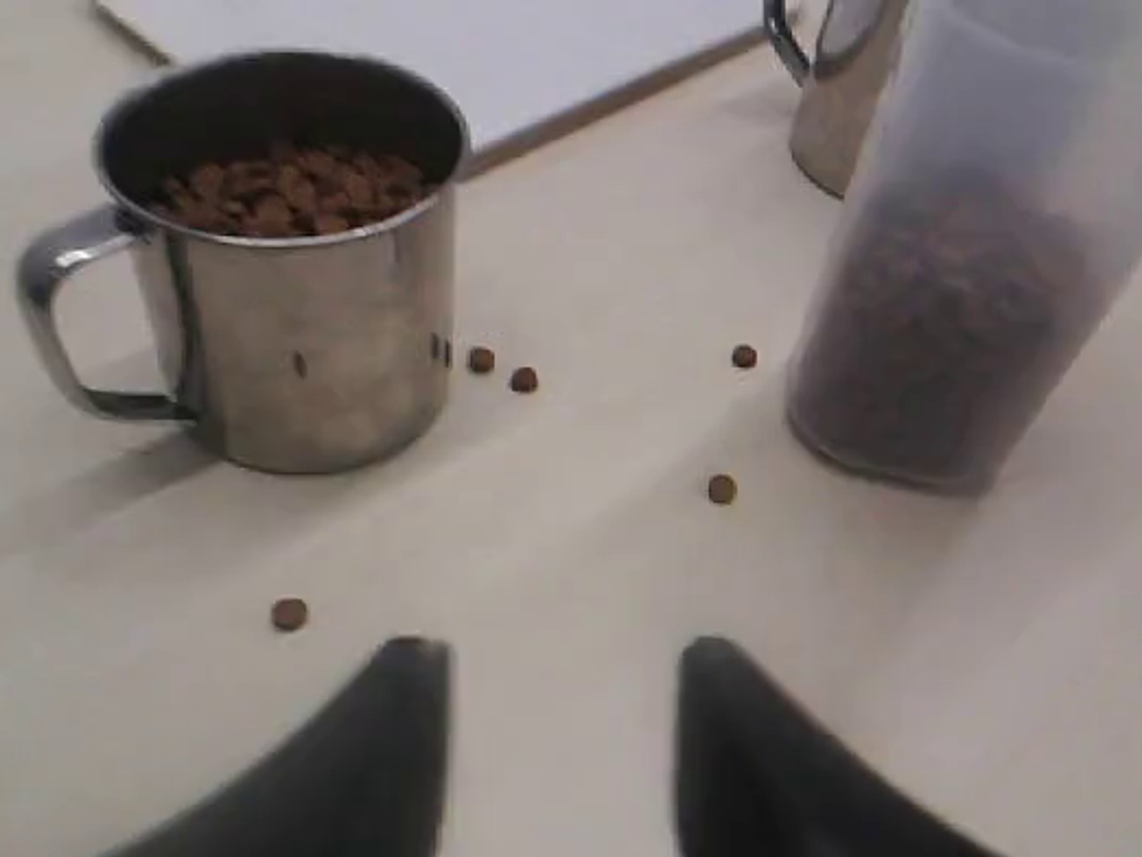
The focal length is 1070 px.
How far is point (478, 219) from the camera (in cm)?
35.6
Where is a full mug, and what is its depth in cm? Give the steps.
Pixel: (289, 252)
Opposite edges: (33, 244), (454, 274)
Size in pixels = √((454 - 33)² + (274 - 244)²) = 422 px
Actual size ≈ 9.2 cm
Distance = focal length × actual size / size in pixels = 1070 × 9.2 / 422 = 23.3 cm
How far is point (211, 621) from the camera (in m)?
0.25
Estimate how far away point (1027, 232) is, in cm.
22.4
